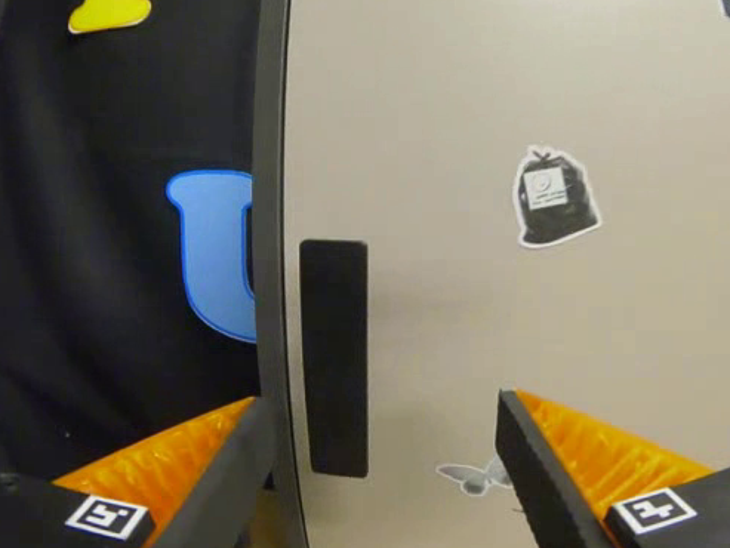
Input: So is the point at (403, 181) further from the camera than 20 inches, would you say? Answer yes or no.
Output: No
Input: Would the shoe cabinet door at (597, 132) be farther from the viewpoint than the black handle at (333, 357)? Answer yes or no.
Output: No
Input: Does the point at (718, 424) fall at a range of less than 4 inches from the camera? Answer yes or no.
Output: No
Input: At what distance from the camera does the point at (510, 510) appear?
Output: 10.6 inches
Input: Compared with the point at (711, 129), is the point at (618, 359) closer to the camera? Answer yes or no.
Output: No
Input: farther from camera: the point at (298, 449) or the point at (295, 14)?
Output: The point at (298, 449)
